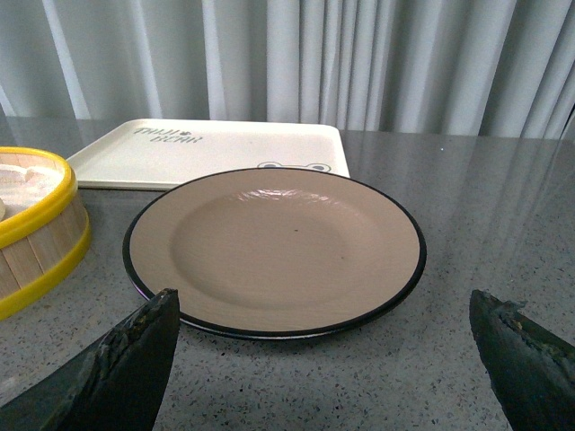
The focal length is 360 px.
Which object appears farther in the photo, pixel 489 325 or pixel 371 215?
pixel 371 215

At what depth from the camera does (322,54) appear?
23.77 inches

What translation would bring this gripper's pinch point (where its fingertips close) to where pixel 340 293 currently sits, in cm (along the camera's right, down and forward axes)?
(2.9, 3.0, 15.6)

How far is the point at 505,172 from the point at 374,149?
19.5cm

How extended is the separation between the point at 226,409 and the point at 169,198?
0.591ft

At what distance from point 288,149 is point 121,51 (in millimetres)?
393

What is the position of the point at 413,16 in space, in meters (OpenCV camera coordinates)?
(0.208, -0.338, 0.588)

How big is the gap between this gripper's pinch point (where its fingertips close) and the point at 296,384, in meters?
0.134

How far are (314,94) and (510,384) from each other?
621mm

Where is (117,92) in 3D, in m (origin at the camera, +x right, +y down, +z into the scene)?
(-0.341, -0.254, 0.710)

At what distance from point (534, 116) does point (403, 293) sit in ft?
2.038

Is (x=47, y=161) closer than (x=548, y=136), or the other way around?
(x=47, y=161)

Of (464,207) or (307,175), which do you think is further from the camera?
(464,207)

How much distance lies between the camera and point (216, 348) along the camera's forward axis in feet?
0.762

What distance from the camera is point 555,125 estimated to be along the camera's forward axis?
648 millimetres

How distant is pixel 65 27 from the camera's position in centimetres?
60.9

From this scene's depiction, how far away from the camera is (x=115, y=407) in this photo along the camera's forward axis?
7.0 centimetres

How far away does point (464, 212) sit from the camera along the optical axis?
16.02 inches

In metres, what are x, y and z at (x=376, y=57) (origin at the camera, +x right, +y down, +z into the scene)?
(0.151, -0.277, 0.604)

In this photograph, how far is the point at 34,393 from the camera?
0.062 metres

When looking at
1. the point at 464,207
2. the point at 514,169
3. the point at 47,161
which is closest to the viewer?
the point at 47,161

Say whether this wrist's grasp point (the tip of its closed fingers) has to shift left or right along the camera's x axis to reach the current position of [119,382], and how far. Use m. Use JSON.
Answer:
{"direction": "left", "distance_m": 0.041}

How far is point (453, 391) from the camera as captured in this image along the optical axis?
0.209 m

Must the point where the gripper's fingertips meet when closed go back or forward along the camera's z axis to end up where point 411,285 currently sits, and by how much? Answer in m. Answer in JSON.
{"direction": "forward", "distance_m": 0.117}

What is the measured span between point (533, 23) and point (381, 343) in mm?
615

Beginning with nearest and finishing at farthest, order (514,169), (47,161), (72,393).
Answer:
(72,393) → (47,161) → (514,169)

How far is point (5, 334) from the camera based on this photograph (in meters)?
0.241
